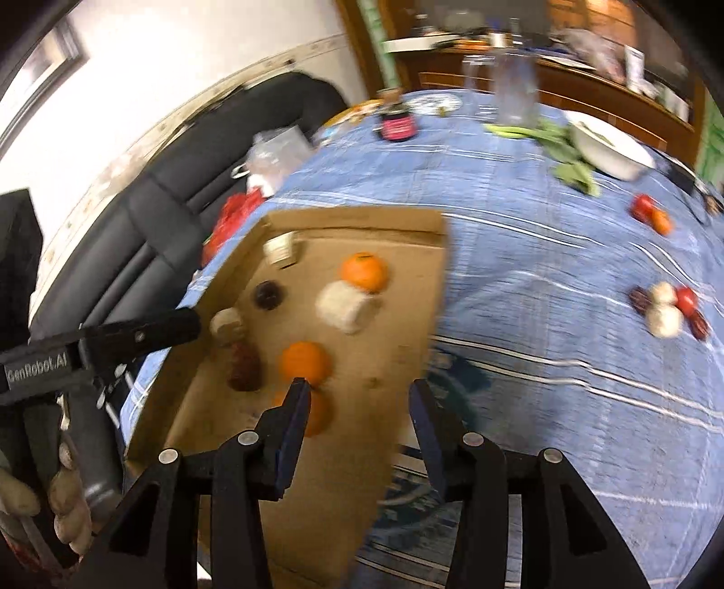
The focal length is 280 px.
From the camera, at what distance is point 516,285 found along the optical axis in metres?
0.189

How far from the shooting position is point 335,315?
196mm

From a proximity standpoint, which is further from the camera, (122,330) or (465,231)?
(465,231)

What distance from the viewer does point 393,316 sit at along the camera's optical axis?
0.215 meters

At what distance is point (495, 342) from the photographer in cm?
18.3

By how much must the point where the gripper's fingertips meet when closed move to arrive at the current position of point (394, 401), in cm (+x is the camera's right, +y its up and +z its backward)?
(2.4, -2.3, -5.0)

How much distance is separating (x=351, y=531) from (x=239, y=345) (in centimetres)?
16.3

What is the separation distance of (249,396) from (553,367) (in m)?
0.232

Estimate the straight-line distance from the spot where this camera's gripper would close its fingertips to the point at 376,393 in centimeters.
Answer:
6.0

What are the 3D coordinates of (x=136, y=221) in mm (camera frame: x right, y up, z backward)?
(-805, 332, -733)

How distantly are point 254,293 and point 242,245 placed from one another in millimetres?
71

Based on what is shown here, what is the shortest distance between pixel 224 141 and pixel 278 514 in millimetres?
1155

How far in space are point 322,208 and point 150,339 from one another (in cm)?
20.5

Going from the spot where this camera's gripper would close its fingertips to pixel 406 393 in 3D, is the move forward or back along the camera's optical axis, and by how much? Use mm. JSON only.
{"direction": "forward", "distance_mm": 51}

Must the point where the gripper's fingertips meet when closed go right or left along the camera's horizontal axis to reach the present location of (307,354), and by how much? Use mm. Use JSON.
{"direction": "left", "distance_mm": 35}

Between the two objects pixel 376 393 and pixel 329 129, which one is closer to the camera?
pixel 376 393

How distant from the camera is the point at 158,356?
0.251 m

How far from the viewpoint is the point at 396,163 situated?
34.2 centimetres

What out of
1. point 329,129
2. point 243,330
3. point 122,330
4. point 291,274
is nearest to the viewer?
point 122,330

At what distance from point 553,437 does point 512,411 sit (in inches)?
1.45

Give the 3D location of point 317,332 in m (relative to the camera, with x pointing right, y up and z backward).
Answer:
(-0.033, -0.016, -0.223)

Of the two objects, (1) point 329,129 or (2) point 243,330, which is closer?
(2) point 243,330

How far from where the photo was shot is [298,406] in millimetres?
94

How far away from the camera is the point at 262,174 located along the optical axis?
69.2 cm

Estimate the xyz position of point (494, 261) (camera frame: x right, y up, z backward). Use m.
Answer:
(0.120, 0.045, -0.219)

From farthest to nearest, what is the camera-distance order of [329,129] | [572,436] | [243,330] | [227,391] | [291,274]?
[329,129], [291,274], [243,330], [227,391], [572,436]

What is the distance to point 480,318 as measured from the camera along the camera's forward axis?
0.197 metres
